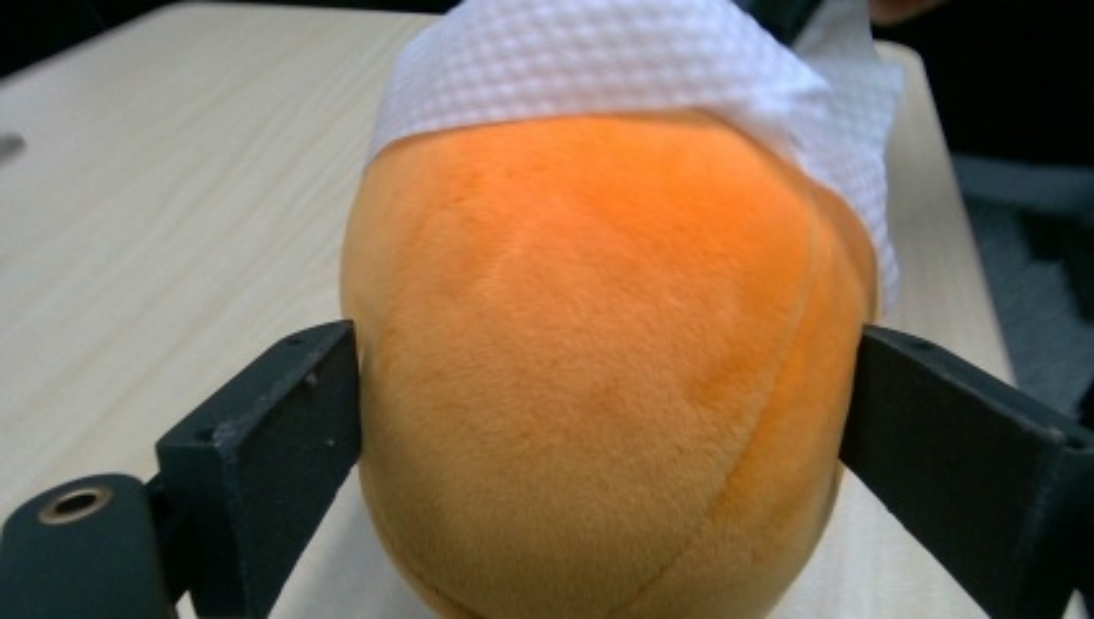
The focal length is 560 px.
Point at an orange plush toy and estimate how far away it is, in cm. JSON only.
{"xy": [610, 272], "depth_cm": 7.7}
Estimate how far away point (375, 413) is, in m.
0.086
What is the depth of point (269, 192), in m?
0.278
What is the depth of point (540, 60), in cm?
8.6
